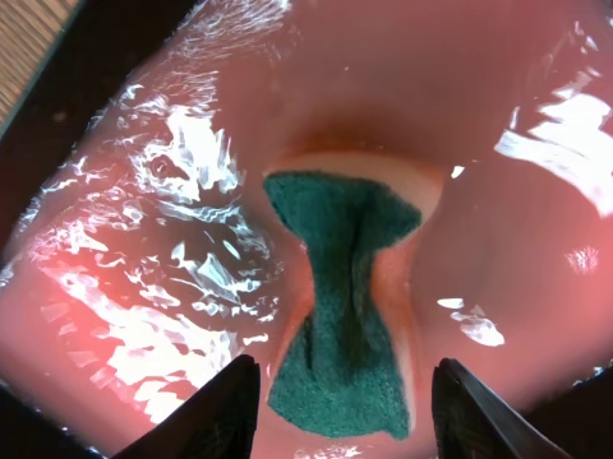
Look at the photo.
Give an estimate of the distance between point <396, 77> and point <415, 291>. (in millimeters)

70

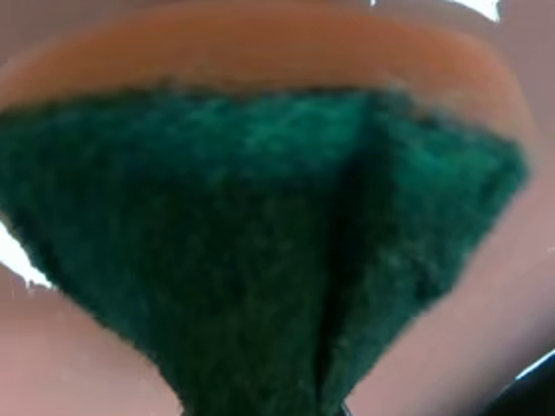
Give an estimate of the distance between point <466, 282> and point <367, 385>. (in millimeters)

34

